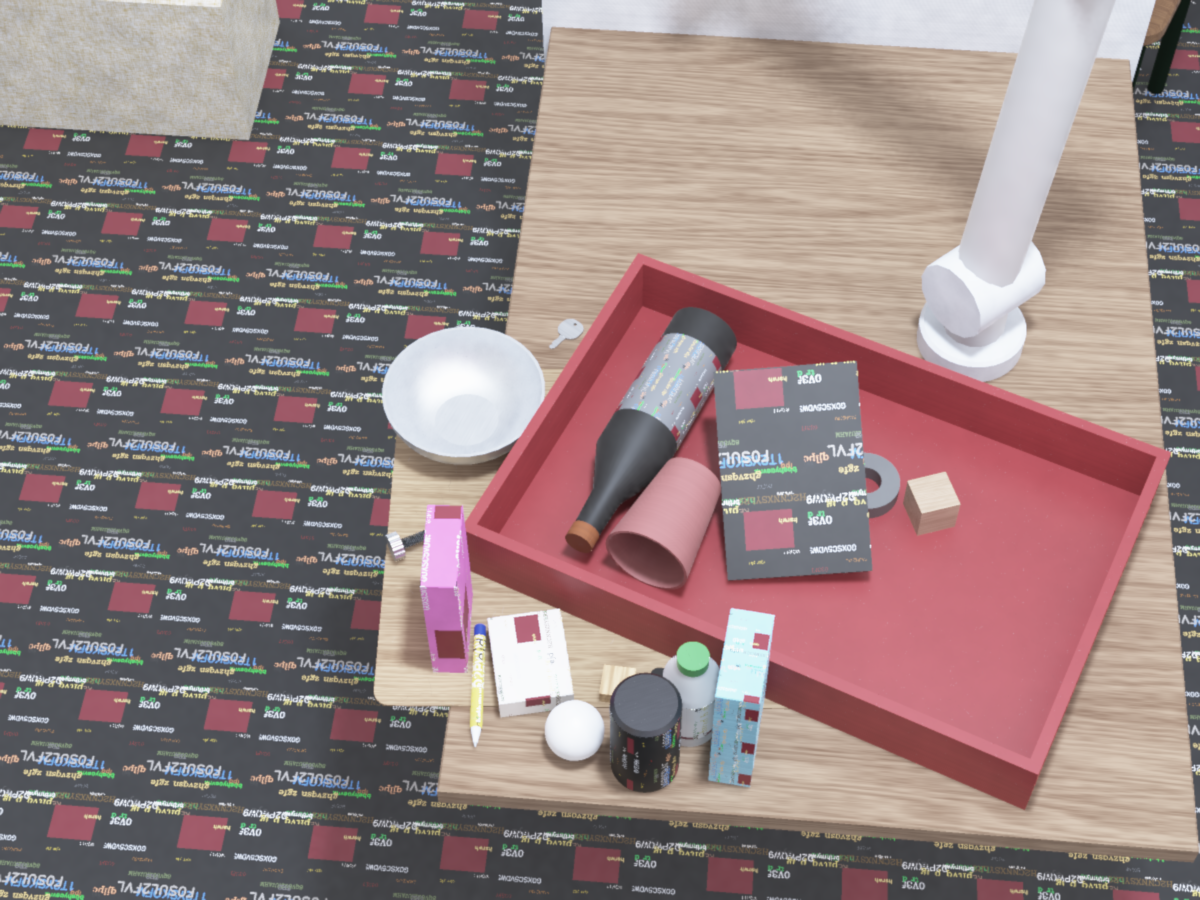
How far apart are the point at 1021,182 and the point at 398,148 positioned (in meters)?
1.63

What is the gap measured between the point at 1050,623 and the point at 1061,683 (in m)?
0.07

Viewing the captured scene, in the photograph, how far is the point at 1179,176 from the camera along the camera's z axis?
3328 millimetres

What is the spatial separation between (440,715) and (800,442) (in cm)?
92.1

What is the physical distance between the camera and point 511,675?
1.95 m

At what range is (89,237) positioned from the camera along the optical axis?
10.726 feet

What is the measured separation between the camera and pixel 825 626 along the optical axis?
2.01m

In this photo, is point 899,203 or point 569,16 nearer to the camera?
point 899,203

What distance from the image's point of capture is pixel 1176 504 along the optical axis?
9.688 feet

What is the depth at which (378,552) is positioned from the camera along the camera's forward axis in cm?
291.6

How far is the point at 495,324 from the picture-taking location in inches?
124.33

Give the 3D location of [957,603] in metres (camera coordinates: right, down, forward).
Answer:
(0.358, 0.154, 2.021)

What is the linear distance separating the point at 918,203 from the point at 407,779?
1.03 metres

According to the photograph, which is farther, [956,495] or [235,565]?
[235,565]

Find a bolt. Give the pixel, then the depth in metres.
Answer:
(402,543), 2.049 metres

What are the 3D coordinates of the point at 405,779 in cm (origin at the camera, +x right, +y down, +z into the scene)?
(-26.1, 44.2, 270.7)

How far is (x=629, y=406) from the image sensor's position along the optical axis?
6.817 feet

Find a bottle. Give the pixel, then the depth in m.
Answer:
[694, 691], 1.857 m

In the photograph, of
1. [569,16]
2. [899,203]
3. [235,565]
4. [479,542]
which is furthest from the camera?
[235,565]
